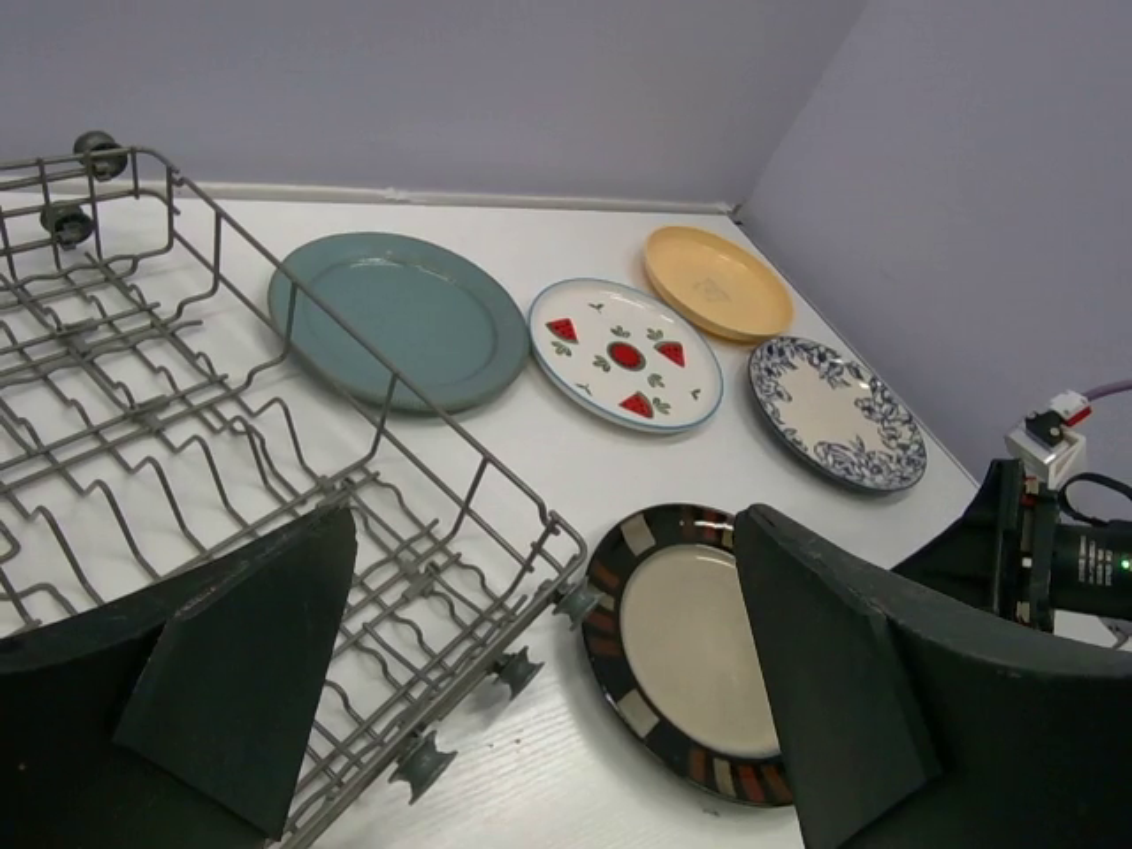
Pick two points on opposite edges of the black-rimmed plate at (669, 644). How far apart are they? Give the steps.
True size ≈ 19.5 cm
Edge pixels: (643, 512), (703, 787)
Size in pixels = √((703 - 643)² + (787 - 512)²) = 281 px
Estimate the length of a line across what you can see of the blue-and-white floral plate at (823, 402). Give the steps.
True size ≈ 21.2 cm
Edge pixels: (760, 346), (913, 483)
Size in pixels = √((913 - 760)² + (483 - 346)²) = 205 px
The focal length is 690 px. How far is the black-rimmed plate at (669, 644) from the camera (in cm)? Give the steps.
Distance from the camera = focal length × true size / size in pixels = 690 × 19.5 / 281 = 47.9 cm
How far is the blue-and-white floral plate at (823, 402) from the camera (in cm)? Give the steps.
Distance from the camera = focal length × true size / size in pixels = 690 × 21.2 / 205 = 71.4 cm
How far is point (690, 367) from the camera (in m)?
0.709
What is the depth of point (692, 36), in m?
0.778
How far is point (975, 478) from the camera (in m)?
0.829
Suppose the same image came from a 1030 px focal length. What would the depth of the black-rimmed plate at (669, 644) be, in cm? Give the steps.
Distance from the camera = focal length × true size / size in pixels = 1030 × 19.5 / 281 = 71.5 cm
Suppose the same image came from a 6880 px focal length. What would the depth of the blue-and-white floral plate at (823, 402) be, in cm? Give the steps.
Distance from the camera = focal length × true size / size in pixels = 6880 × 21.2 / 205 = 711.5 cm
